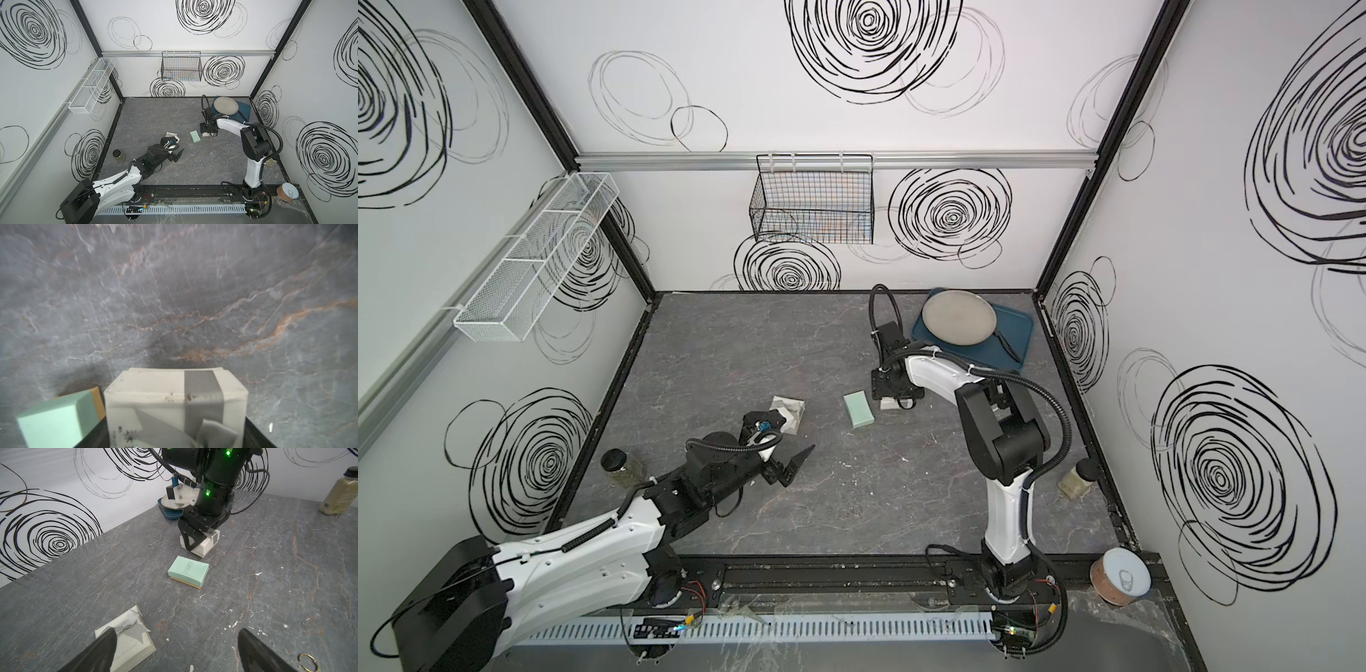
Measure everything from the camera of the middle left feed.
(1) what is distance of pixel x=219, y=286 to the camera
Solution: Looks like 10.5 cm.
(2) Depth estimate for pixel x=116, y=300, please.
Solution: Around 11.0 cm.
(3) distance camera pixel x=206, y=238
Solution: That's 10.1 cm.
